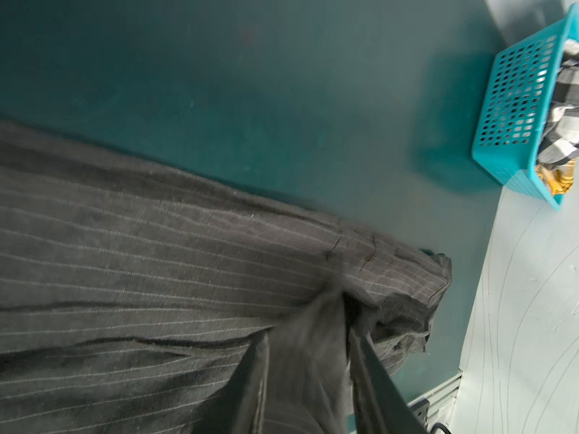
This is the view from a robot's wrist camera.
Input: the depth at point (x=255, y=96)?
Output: Roughly 8.0in.
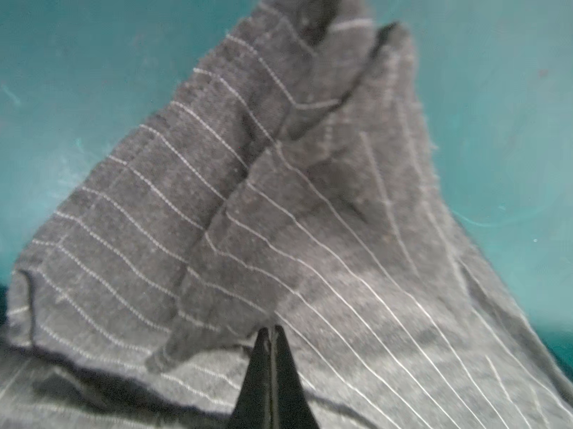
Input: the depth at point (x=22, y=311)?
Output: Roughly 2.8in.
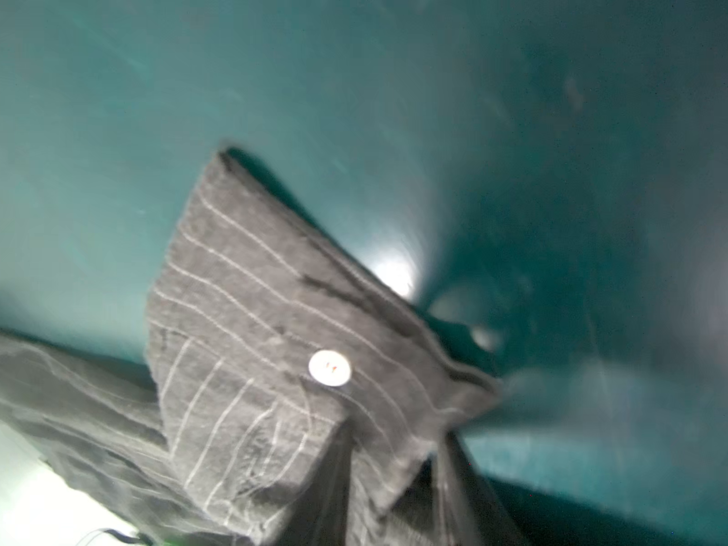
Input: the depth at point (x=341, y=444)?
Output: Roughly 3.3in.
